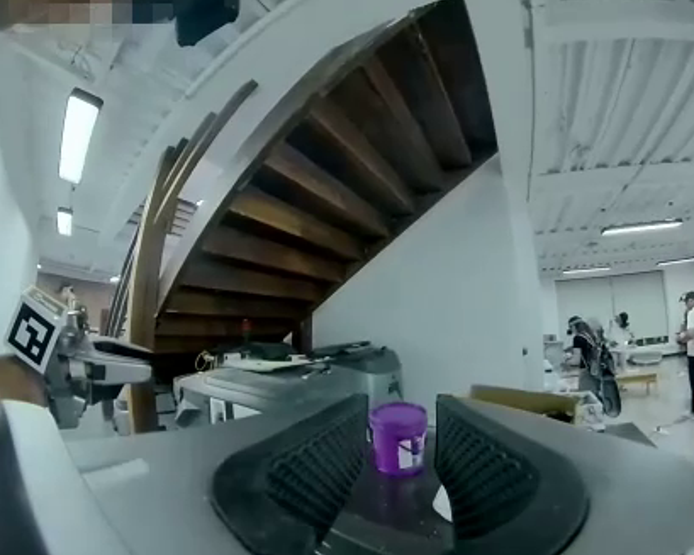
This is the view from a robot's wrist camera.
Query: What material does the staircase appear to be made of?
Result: The staircase appears to be made of dark wood.
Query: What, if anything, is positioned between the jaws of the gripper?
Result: A small purple tub with a label is between the gripper's jaws.
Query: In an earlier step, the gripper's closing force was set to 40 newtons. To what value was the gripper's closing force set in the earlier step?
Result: 40 newtons
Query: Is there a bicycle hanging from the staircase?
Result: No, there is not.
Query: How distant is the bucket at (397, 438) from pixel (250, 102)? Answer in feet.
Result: ~5.1 feet
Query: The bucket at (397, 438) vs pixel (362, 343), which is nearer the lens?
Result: The bucket at (397, 438)
